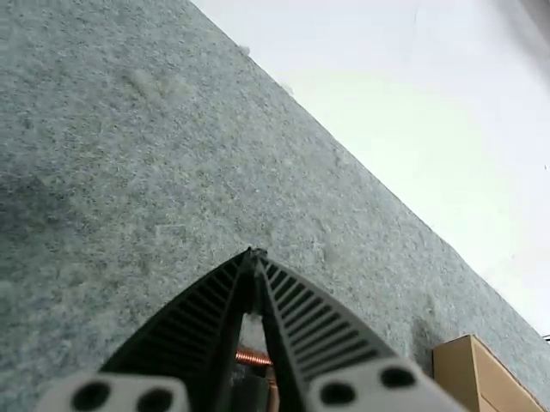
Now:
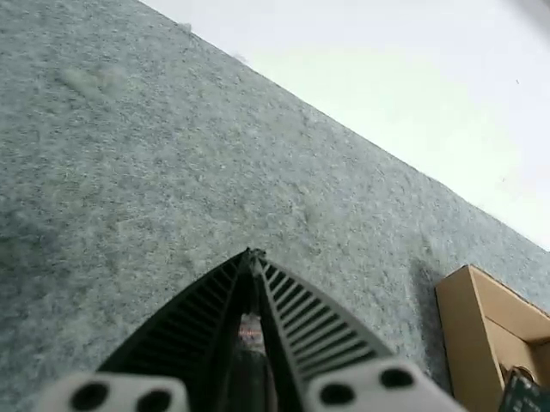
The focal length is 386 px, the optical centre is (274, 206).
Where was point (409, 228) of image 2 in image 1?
[416, 286]
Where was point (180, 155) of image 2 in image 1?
[220, 171]
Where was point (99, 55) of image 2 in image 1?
[164, 61]
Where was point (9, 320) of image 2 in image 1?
[44, 301]
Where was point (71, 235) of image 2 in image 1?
[113, 229]
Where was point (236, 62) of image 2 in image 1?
[283, 92]
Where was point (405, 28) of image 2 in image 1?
[449, 95]
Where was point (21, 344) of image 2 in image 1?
[50, 327]
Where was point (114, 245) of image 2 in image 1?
[149, 247]
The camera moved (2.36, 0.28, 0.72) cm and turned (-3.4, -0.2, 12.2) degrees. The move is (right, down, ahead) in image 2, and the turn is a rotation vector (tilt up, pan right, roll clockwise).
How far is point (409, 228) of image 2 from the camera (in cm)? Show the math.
Match in image 1: (416, 286)
Lens distortion: small
With the camera's turn undone = (416, 286) rotated by (3.4, 0.2, -12.2) degrees = (428, 231)
Parallax in x = 428 - 409 = 19 px
Pixels from centre = 428 - 274 = 154 px
Depth = (focal length · move right - pixels from centre · move ahead) / parallax = (386 · 2.36 - 154 · 0.72) / 19 = (910.96 - 110.88) / 19 = 800.08 / 19 = 42.1 cm
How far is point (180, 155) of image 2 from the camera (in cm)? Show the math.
Match in image 1: (220, 171)
Lens distortion: small
With the camera's turn undone = (220, 171) rotated by (3.4, 0.2, -12.2) degrees = (212, 160)
Parallax in x = 212 - 180 = 32 px
Pixels from centre = 212 - 274 = -62 px
Depth = (focal length · move right - pixels from centre · move ahead) / parallax = (386 · 2.36 - (-62) · 0.72) / 32 = (910.96 - (-44.64)) / 32 = 955.6 / 32 = 29.9 cm
